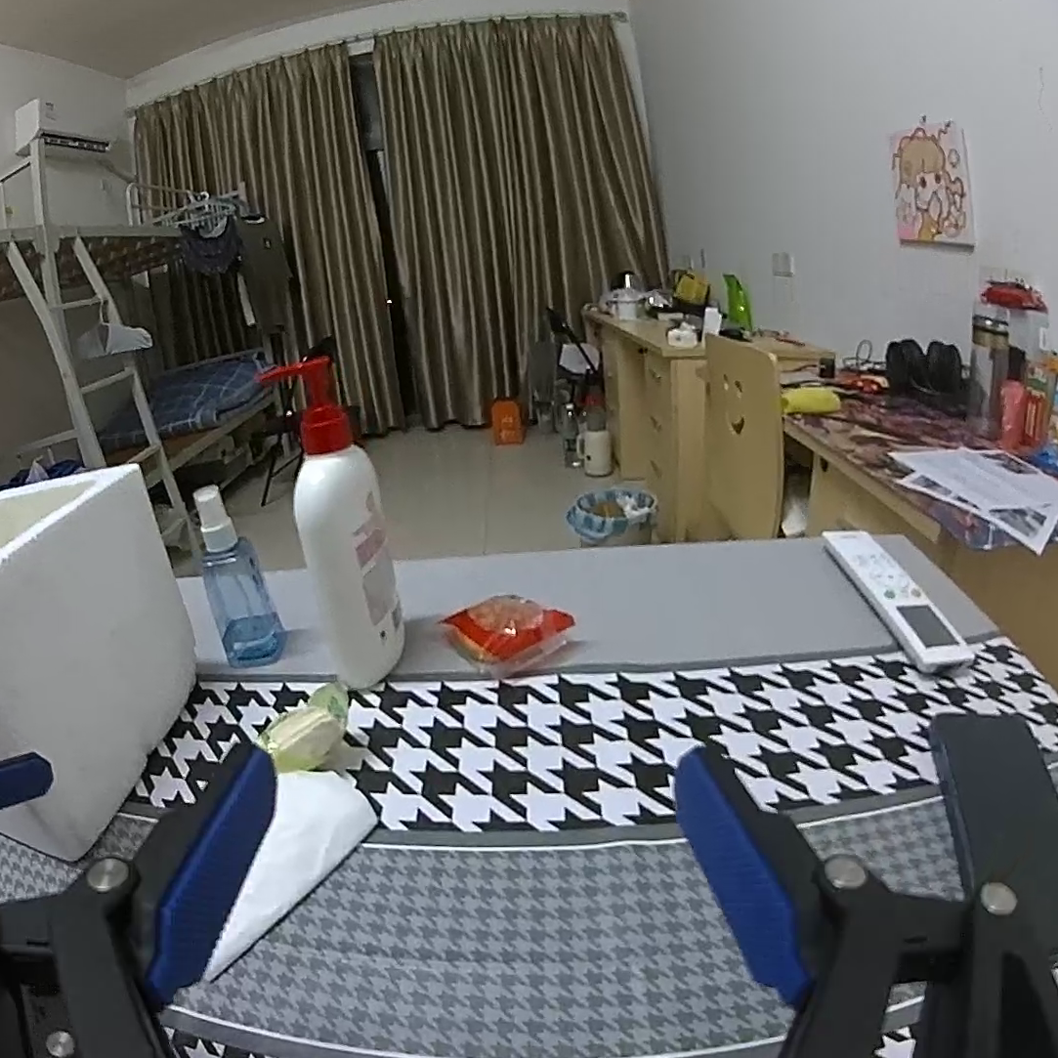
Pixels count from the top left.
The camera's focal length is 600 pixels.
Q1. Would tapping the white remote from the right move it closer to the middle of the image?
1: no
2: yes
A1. 2

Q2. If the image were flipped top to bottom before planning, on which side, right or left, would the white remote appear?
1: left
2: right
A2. 2

